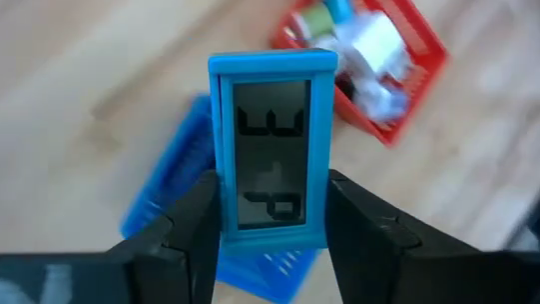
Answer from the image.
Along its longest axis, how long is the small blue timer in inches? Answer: Somewhere around 2.4 inches.
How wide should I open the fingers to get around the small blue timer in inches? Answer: Probably around 1.4 inches.
